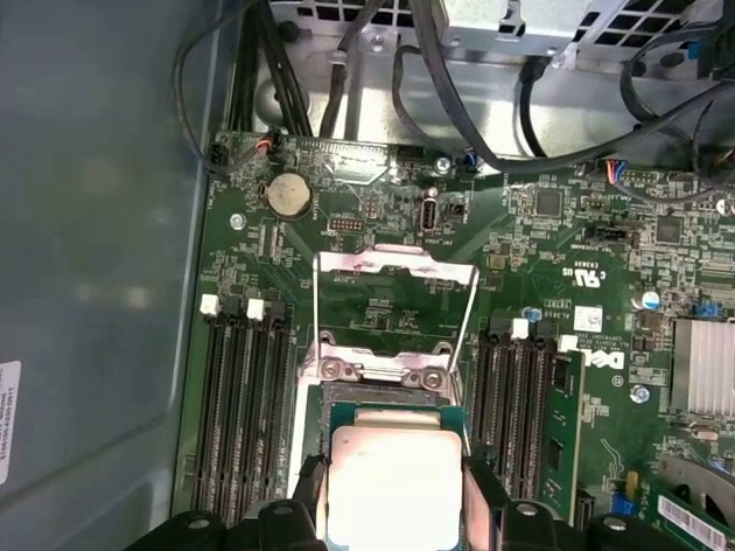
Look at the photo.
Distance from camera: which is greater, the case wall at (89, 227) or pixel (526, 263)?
pixel (526, 263)
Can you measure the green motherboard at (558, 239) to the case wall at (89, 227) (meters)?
0.191 m
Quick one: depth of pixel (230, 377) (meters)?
0.212 m
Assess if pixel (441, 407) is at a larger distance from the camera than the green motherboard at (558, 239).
no
